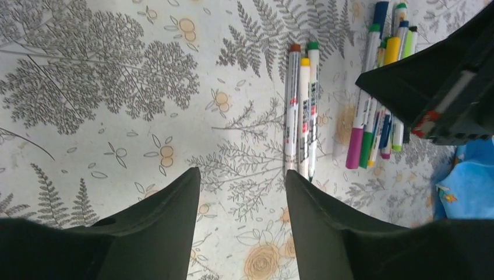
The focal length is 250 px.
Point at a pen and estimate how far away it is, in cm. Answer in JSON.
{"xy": [313, 46], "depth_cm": 23.1}
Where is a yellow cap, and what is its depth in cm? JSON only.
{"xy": [304, 61], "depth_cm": 22.9}
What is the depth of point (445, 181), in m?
0.35
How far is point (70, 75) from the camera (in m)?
0.16
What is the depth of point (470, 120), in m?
0.16
